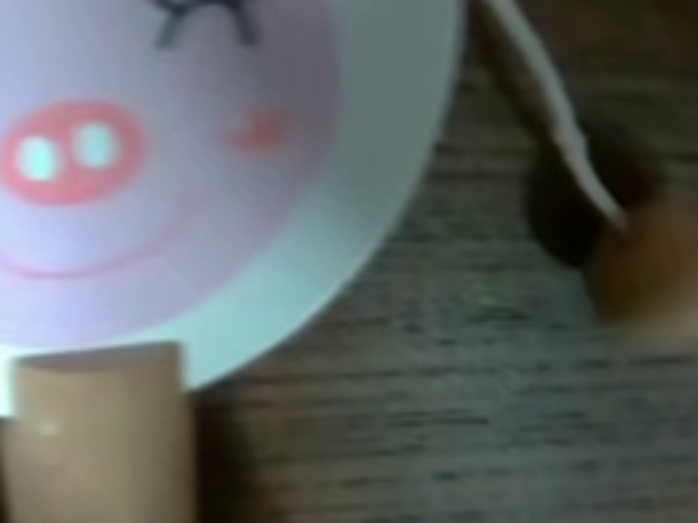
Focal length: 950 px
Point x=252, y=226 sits 6.3 centimeters from the camera.
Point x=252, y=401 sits 8.6 centimeters from the camera.
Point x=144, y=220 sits 5.9 centimeters from the camera.
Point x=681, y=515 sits 11.3 centimeters from the camera.
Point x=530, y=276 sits 9.0 centimeters from the camera.
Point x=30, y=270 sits 5.8 centimeters from the camera.
